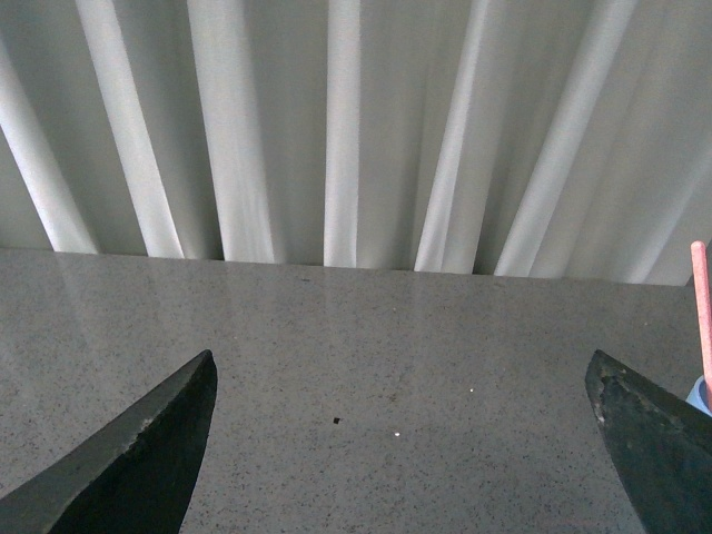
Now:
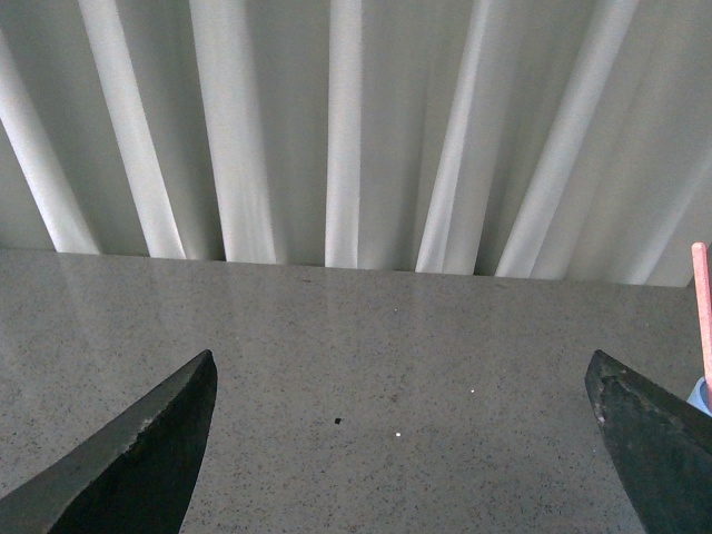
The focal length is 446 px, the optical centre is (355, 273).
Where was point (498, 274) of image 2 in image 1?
[497, 273]
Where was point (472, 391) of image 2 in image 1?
[471, 390]
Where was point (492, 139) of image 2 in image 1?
[491, 138]
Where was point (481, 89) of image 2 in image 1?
[479, 88]
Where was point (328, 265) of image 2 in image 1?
[327, 264]
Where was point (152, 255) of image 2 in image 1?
[151, 254]
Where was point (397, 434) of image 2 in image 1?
[396, 434]
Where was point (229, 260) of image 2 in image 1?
[228, 260]
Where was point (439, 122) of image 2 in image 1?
[438, 121]
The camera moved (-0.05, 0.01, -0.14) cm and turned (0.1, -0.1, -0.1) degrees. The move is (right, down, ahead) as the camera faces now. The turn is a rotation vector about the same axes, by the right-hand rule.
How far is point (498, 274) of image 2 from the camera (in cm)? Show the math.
Same point in image 1: (497, 273)
Lens distortion: small
Corrected for the turn = (497, 273) rotated by (-0.1, 0.1, 0.1) degrees = (498, 274)
Shift in x = 498 - 498 = 0 px, too small to triangulate
Estimated depth: about 66.4 cm
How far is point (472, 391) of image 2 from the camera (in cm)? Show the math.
Same point in image 1: (471, 390)
Lens distortion: small
Corrected for the turn = (471, 390) rotated by (-0.1, 0.1, 0.1) degrees = (472, 391)
Shift in x = 472 - 472 = 0 px, too small to triangulate
Estimated depth: about 46.4 cm
